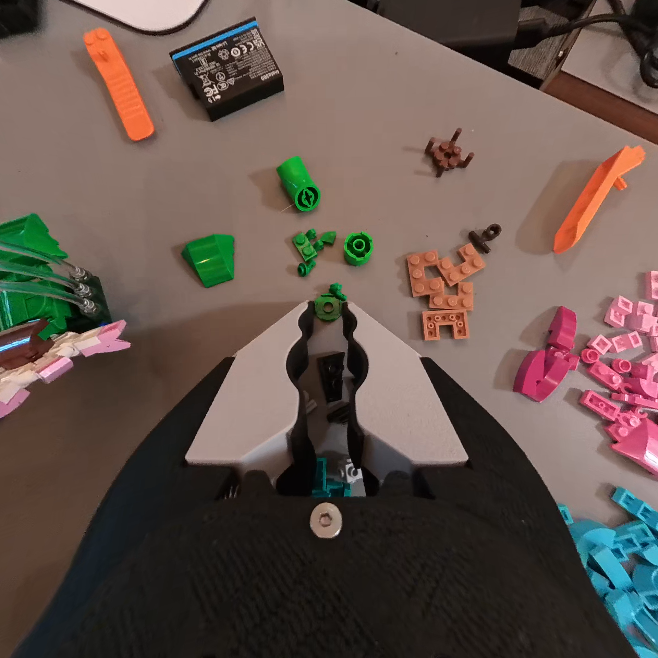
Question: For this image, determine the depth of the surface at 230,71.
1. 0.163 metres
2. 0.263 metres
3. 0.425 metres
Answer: 1.

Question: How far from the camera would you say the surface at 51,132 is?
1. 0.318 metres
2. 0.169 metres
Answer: 2.

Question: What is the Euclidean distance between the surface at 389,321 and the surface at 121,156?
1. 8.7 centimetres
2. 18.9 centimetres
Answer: 2.

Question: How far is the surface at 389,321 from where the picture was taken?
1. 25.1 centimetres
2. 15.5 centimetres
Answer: 2.

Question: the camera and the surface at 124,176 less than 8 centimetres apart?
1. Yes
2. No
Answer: 2.

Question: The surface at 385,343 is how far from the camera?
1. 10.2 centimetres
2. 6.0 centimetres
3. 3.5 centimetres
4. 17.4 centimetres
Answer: 1.

